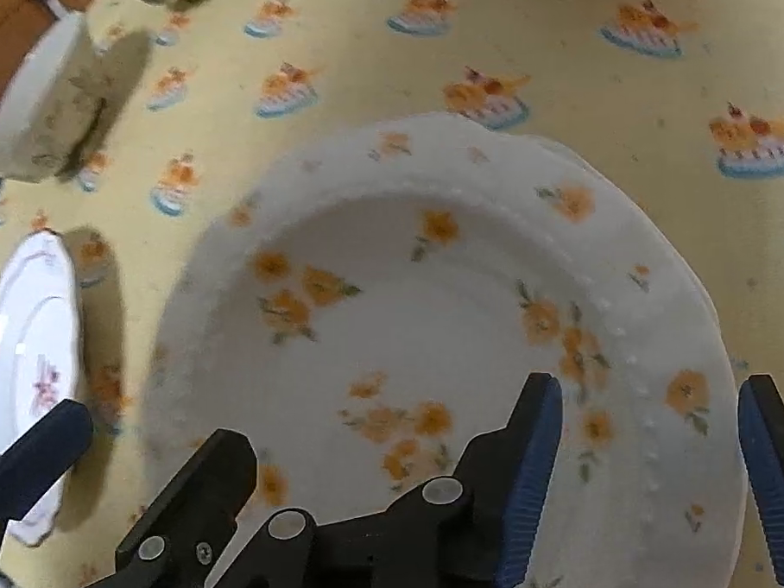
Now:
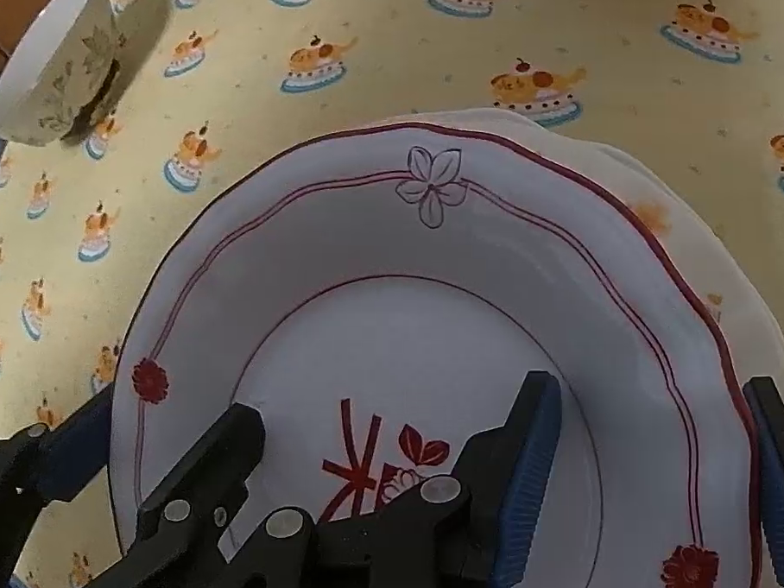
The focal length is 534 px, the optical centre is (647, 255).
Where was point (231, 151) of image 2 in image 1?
[214, 176]
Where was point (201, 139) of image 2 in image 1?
[185, 165]
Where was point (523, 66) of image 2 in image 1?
[474, 75]
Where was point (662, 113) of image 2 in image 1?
[604, 109]
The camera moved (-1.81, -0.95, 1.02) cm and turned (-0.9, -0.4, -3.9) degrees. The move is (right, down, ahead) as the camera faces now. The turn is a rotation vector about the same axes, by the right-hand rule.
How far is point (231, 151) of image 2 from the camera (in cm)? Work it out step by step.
Same point in image 1: (214, 176)
Lens distortion: too large to triangulate
Depth ≈ 18.9 cm
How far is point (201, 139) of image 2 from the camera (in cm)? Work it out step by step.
Same point in image 1: (185, 165)
Lens distortion: too large to triangulate
Depth ≈ 19.1 cm
